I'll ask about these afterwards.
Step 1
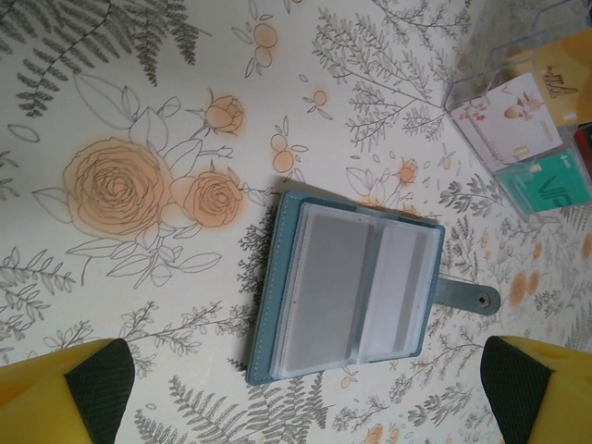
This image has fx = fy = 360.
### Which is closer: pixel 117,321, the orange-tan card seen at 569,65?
pixel 117,321

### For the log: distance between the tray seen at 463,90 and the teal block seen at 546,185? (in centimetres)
13.6

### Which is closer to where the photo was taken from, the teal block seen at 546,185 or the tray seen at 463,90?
tray

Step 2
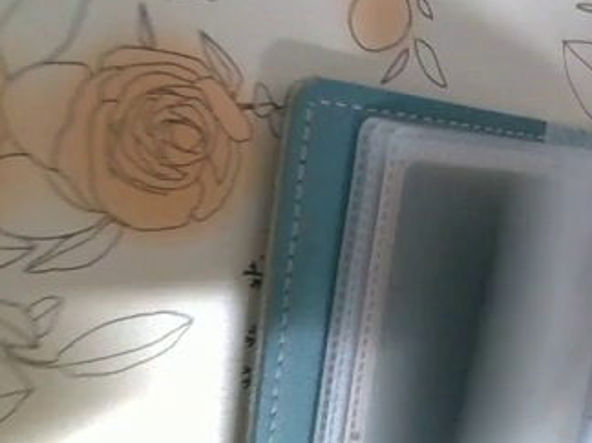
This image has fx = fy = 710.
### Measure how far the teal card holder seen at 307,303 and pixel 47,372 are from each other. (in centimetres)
4.1

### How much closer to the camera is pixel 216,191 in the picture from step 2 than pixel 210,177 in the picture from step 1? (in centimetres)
5.6

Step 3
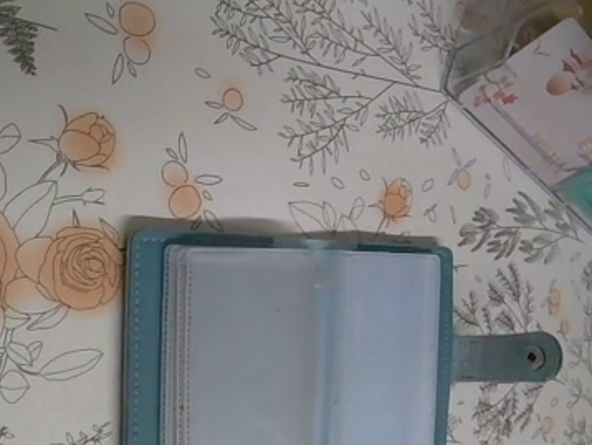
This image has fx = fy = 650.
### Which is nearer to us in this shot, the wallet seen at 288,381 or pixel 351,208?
wallet seen at 288,381

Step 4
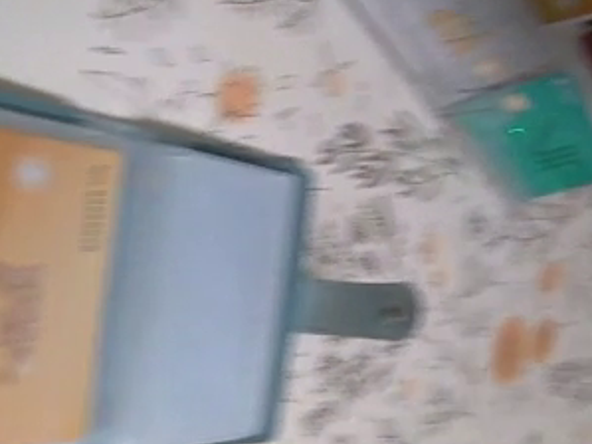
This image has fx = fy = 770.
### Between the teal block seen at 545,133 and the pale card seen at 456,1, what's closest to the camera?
pale card

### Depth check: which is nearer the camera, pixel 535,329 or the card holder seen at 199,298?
card holder seen at 199,298

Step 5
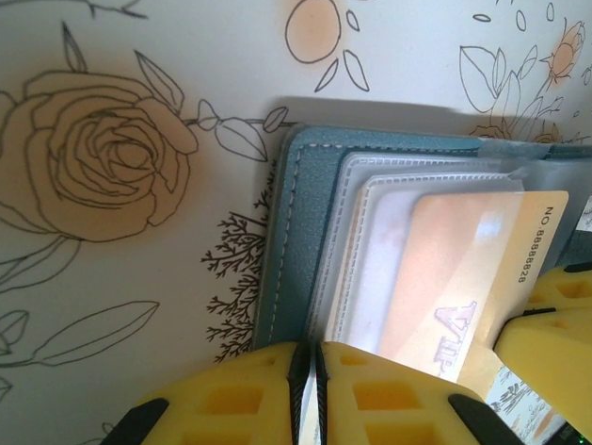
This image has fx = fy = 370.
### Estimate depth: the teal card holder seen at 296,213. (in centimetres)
7.4

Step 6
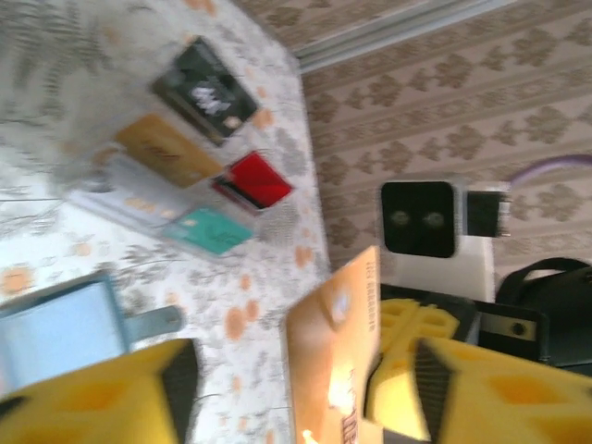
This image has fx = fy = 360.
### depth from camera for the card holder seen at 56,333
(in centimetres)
23.3

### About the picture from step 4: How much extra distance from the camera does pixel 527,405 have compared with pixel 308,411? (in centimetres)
14.2

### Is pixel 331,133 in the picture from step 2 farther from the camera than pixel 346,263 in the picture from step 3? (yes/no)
No.

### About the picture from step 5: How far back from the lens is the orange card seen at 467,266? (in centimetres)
10.2

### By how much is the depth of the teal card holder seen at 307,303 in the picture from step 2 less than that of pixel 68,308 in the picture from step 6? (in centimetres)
12.5

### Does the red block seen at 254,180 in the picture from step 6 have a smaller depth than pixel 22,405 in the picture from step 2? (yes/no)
No.

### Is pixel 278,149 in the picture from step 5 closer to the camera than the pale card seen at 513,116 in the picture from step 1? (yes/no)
Yes.

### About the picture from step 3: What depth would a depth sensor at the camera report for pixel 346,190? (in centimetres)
26.9

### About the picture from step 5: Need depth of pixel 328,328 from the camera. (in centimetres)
8.9

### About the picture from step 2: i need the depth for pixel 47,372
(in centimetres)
10.3

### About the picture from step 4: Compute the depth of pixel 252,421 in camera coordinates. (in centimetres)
27.4

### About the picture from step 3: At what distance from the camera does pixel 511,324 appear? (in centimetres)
33.9

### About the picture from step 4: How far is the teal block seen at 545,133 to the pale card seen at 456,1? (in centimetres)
9.2

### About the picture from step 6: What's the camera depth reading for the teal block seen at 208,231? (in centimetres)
35.9

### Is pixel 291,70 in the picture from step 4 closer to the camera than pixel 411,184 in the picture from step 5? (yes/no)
No.

